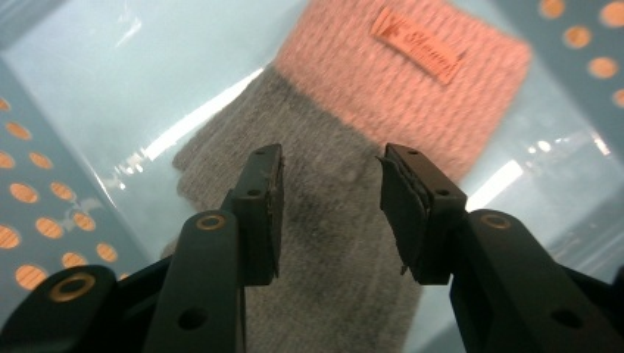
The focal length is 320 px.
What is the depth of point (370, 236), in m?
0.133
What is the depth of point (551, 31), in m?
0.130
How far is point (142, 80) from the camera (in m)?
0.143
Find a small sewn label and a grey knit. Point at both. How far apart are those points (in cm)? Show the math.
Small sewn label: at (418, 44), depth ≈ 13.9 cm
Grey knit: at (324, 243), depth ≈ 13.7 cm
Difference in the image plane ≈ 9.6 cm
Depth difference = 13.9 − 13.7 = 0.2 cm
Distance = √(difference in the image plane² + depth difference²) = √(9.6² + 0.2²) = 9.6 cm
